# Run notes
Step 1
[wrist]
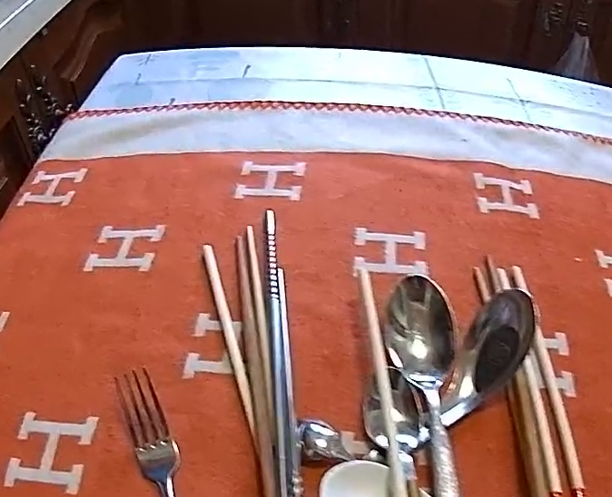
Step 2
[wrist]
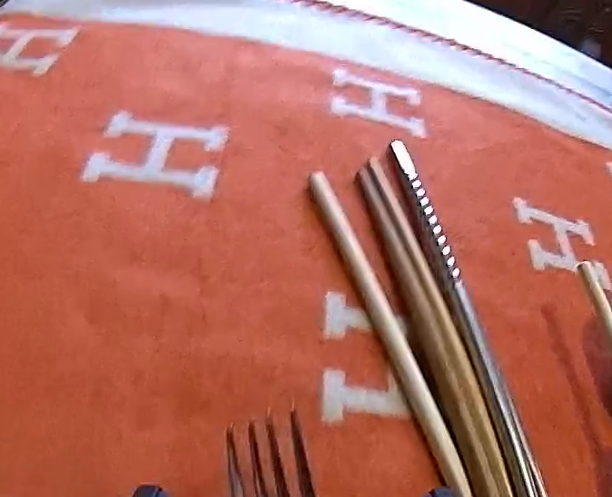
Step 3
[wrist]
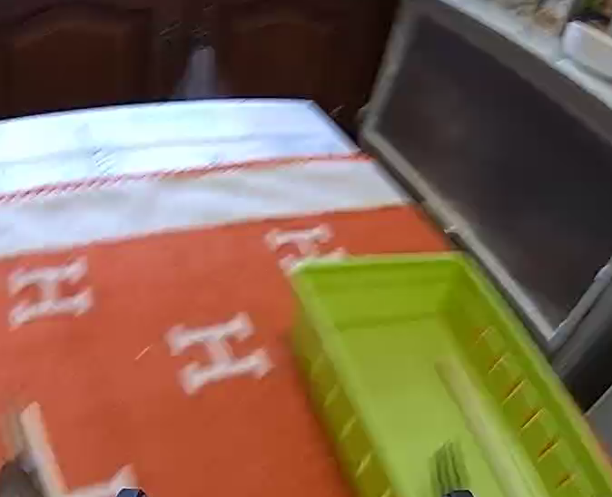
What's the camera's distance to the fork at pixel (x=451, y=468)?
263 millimetres
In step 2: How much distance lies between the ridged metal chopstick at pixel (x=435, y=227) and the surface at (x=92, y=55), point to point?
168 millimetres
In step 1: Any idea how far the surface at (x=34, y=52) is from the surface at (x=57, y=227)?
300 millimetres
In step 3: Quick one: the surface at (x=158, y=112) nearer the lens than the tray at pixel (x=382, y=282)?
No
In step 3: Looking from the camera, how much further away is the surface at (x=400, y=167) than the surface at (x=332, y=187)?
510 millimetres
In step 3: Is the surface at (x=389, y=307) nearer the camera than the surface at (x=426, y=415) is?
No
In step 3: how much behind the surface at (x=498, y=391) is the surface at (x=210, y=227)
78 millimetres
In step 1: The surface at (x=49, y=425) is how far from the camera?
266 millimetres
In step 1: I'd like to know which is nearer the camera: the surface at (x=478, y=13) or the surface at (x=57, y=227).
The surface at (x=57, y=227)
